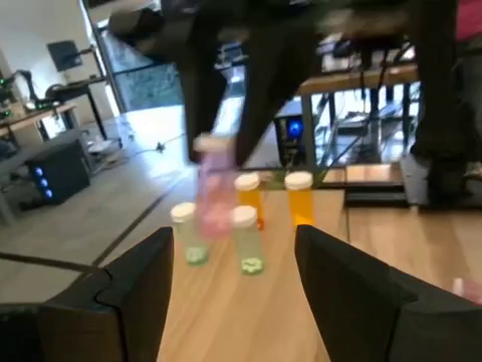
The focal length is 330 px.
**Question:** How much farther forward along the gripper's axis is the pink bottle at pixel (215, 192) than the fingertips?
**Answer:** 8.9 centimeters ahead.

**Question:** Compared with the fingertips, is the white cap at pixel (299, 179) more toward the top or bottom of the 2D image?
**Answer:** The white cap at pixel (299, 179) is nearer the top of the 2D image than the fingertips.

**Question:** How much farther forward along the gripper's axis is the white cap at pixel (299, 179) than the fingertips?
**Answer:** 21.2 centimeters ahead.

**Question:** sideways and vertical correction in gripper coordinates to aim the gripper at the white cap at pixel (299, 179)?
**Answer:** It's 8.5 centimeters to the right and 5.1 centimeters down.

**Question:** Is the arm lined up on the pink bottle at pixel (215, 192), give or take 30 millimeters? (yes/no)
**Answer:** Yes.

